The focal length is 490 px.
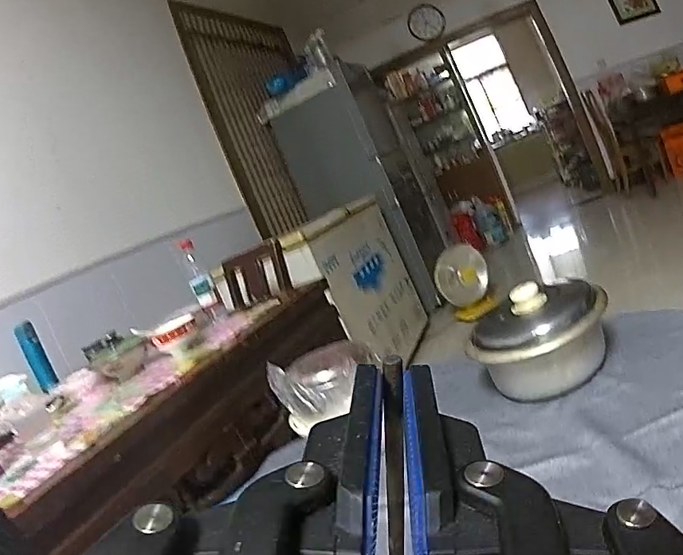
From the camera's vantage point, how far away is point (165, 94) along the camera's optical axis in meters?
2.466

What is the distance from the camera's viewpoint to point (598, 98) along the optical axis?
3867mm

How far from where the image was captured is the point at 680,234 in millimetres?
2372

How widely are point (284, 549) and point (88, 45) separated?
258.4 centimetres

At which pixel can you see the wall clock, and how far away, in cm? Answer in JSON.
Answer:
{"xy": [425, 20], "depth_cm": 431.7}

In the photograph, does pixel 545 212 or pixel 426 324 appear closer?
pixel 426 324

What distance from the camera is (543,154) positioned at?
4676mm

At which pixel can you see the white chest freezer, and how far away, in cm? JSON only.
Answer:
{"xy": [362, 273], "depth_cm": 238.6}

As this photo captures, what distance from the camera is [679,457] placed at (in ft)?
1.256

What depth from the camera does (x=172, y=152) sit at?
2403mm

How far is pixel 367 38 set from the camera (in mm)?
4578

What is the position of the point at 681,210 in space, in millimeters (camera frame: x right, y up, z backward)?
(2285, 426, -2706)

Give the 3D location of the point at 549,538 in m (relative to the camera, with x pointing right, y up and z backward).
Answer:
(0.031, -0.041, -0.063)

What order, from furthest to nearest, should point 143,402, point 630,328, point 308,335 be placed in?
point 308,335
point 143,402
point 630,328

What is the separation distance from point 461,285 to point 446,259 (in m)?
0.174

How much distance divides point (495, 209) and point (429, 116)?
1.175m

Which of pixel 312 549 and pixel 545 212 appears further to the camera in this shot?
pixel 545 212

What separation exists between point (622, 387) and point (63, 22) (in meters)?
2.566

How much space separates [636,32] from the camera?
358.9cm
